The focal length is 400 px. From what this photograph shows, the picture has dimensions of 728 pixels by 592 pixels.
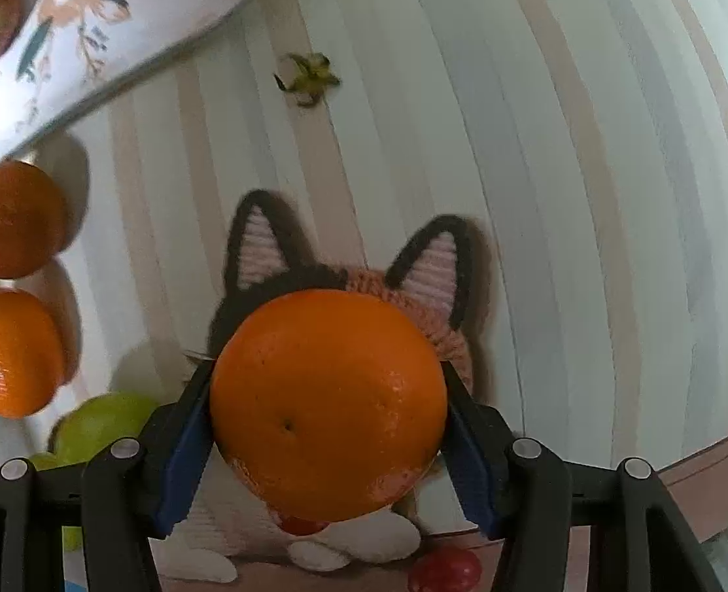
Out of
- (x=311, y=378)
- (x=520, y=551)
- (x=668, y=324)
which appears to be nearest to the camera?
(x=520, y=551)

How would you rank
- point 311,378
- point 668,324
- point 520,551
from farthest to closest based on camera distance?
point 668,324
point 311,378
point 520,551

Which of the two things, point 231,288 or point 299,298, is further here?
point 231,288

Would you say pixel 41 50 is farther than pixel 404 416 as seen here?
Yes

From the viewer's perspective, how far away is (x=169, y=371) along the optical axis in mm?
152

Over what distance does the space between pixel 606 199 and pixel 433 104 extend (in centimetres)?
7.0

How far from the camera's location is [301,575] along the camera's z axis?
0.522 ft

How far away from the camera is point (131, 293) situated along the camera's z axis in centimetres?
15.0

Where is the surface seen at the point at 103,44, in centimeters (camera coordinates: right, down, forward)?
(-11.6, -11.3, 12.8)

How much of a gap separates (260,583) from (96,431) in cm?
11.9

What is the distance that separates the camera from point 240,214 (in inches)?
5.47

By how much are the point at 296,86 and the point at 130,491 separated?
0.438 feet

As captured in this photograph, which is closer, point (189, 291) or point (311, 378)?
point (311, 378)

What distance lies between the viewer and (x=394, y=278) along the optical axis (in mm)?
136

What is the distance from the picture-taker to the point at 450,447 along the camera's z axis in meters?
0.10

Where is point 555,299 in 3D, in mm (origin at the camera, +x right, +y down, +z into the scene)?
(67, 2, 130)

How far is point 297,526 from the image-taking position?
0.436 feet

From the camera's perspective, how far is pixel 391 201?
0.13m

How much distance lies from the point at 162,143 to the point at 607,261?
0.576 ft

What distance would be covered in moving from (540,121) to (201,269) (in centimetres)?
13.5

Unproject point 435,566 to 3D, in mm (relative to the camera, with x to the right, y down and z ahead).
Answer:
(31, 107, 133)

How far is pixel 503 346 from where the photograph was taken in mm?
134

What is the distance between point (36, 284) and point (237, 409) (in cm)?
16.0
